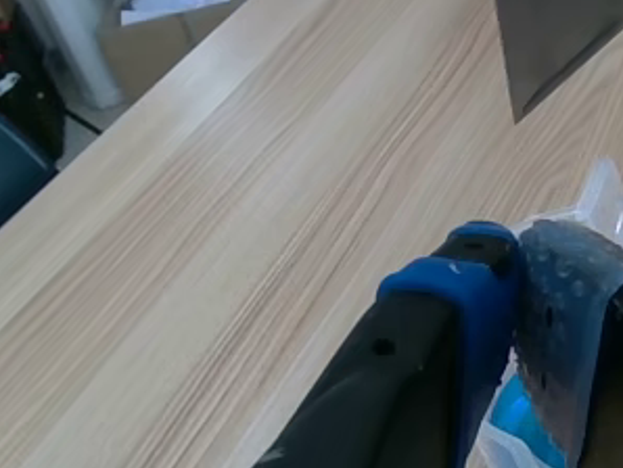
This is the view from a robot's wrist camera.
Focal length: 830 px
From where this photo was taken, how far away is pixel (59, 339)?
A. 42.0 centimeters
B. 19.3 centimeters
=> A. 42.0 centimeters
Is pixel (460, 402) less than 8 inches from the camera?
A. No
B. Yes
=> B. Yes
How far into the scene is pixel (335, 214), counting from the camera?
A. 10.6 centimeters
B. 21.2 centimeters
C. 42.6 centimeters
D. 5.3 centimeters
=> C. 42.6 centimeters
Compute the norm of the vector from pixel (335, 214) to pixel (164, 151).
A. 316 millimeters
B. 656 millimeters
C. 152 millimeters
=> C. 152 millimeters
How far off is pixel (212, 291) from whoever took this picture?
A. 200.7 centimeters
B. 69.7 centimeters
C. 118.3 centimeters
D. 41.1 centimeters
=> D. 41.1 centimeters
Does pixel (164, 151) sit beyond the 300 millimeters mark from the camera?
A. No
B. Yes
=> B. Yes
